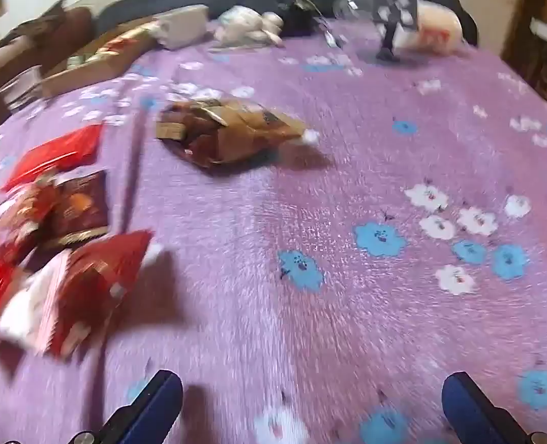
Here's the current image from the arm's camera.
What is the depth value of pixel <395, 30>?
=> 31.4cm
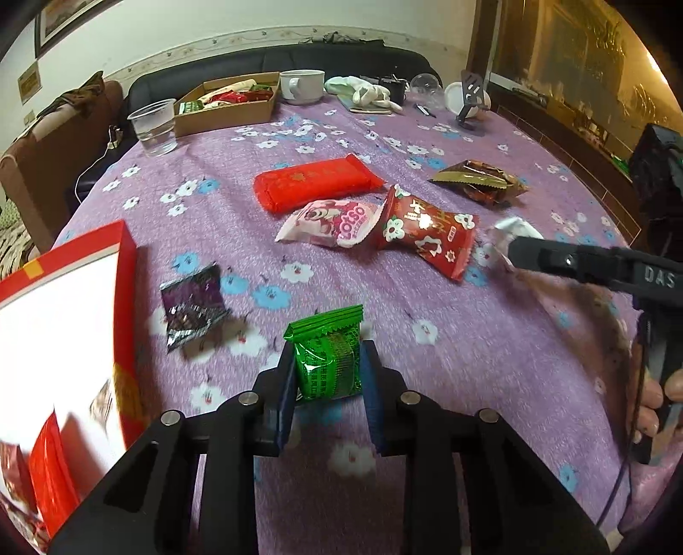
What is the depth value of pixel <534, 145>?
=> 39.0cm
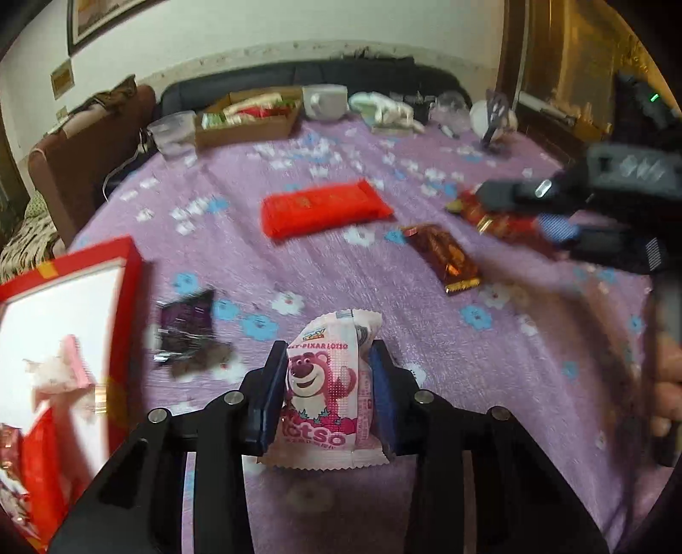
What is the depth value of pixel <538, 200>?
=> 9.8cm
